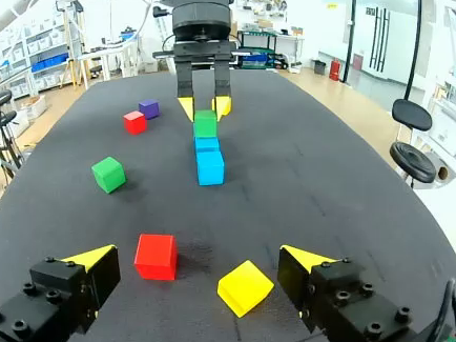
[request] Is the purple cube at pixel (149, 107) positioned on the right or on the left of the yellow cube at pixel (245, 286), as seen in the image?
[reply] left
[request] Going by the photo, to move the yellow cube at pixel (245, 286) to where the red cube at pixel (156, 249) is, would you go right or left?
[reply] left
[request] Is the blue cube at pixel (210, 160) under 3 in wide? Write 1 for yes and 0 for no.
[reply] 1
[request] If the robot picked up the yellow cube at pixel (245, 286), which way would it have to carry it in the image to reach the purple cube at pixel (149, 107), down or up?
[reply] up
[request] camera-relative depth of the yellow cube at pixel (245, 286) versus the blue cube at pixel (210, 160): closer or farther?
[reply] closer
